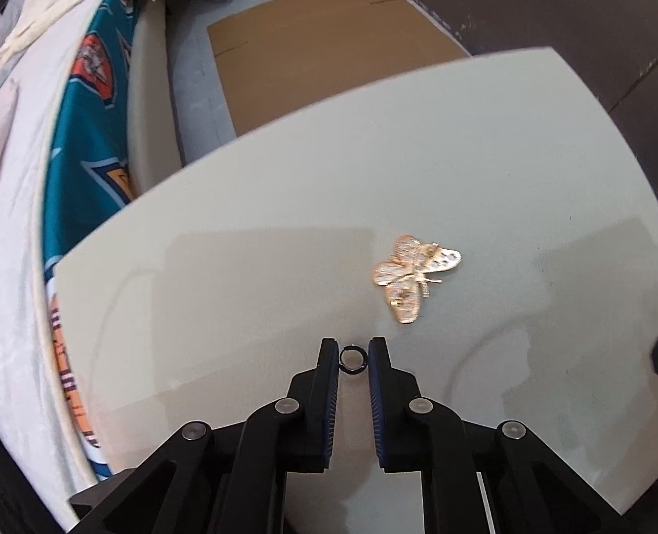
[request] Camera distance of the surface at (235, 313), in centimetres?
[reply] Around 14.5 centimetres
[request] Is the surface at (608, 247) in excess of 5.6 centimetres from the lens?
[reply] Yes
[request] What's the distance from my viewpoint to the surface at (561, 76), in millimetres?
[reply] Around 145 millimetres
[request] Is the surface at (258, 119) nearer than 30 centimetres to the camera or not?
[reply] No
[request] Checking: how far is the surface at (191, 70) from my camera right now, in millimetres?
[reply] Around 752 millimetres
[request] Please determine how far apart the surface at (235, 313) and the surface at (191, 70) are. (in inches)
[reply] Around 38.4 inches
